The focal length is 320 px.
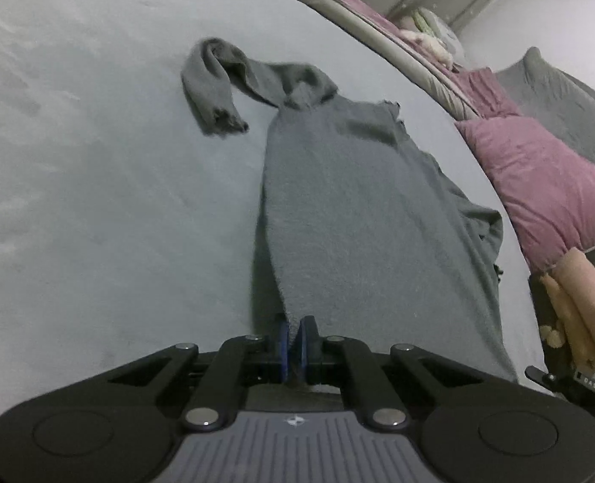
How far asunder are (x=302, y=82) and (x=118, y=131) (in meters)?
0.239

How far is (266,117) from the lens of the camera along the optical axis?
1.068ft

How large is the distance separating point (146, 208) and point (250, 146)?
0.128 meters

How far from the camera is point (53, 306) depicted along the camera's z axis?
0.128 meters

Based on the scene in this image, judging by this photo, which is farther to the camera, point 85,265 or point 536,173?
point 536,173

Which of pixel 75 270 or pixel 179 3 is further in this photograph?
pixel 179 3

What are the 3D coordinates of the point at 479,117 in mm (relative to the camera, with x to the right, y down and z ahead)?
(748, -513, 1081)

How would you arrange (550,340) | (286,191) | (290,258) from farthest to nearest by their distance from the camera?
(550,340), (286,191), (290,258)

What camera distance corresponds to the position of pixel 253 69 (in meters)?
0.334

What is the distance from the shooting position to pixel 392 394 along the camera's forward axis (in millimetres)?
67

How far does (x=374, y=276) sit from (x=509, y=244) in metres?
0.566

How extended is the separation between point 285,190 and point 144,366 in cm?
20.5

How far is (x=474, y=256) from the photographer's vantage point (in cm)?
40.3

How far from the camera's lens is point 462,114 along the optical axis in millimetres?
1069

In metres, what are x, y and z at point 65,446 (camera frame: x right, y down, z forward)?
(-0.044, 0.039, 0.038)

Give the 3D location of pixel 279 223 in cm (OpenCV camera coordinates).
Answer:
(-1.4, -1.4, 24.1)

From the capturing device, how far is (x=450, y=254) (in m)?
0.374

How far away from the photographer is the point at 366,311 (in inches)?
9.51

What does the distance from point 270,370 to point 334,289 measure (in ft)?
0.476

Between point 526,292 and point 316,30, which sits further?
point 316,30

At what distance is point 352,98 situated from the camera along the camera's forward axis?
51.4 centimetres

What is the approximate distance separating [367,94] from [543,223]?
0.558 m

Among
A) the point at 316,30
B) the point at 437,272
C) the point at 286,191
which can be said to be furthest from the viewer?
the point at 316,30
